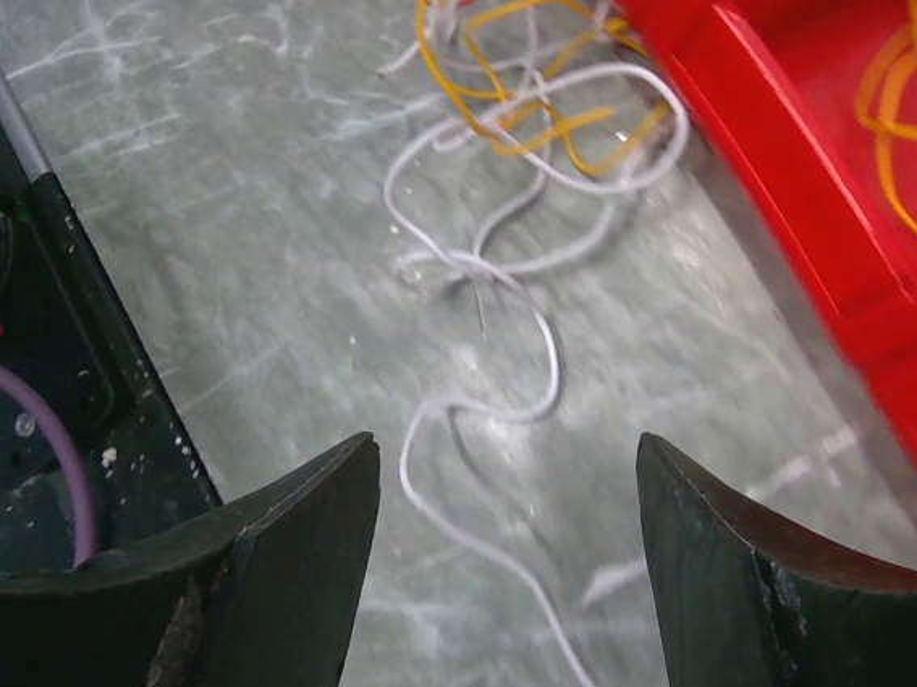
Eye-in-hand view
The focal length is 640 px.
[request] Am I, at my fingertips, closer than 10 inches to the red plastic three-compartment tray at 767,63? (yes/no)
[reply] yes
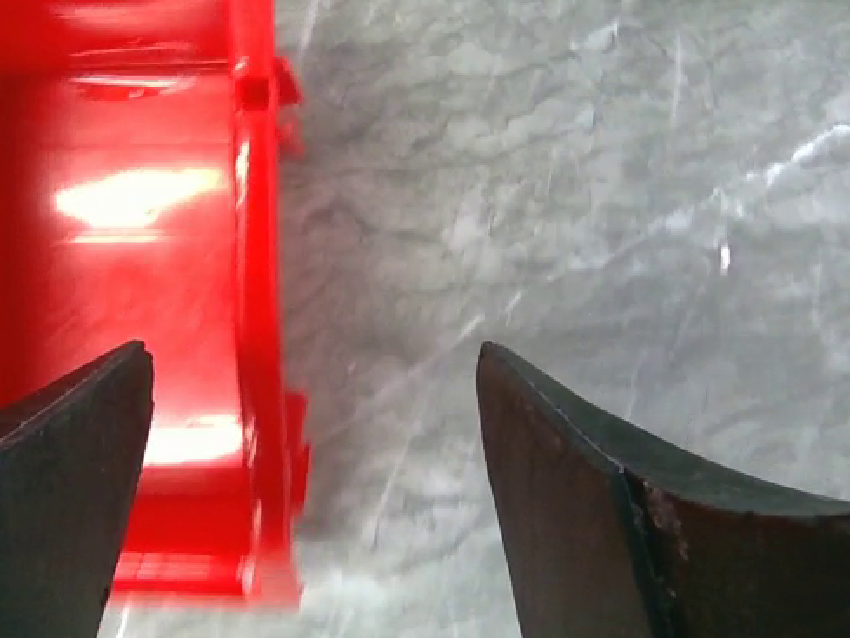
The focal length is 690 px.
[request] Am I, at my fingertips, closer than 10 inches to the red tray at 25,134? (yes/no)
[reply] yes
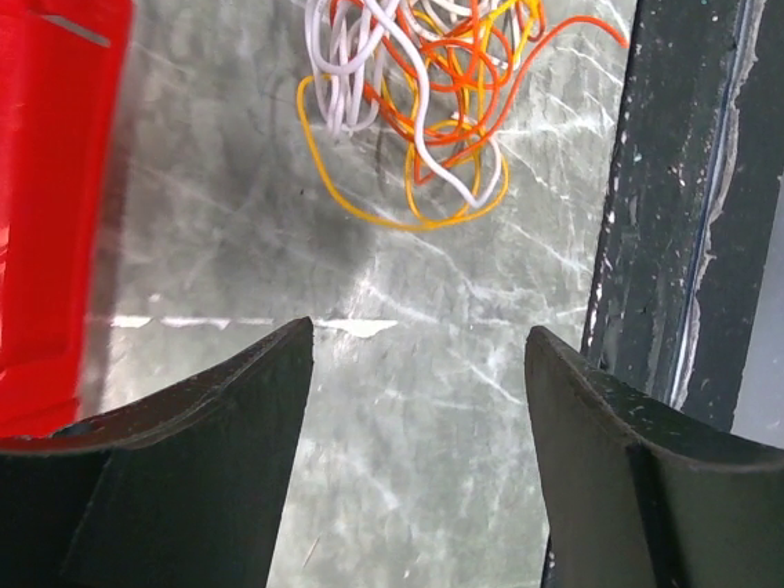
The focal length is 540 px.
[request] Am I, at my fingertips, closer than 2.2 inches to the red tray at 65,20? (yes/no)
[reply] no
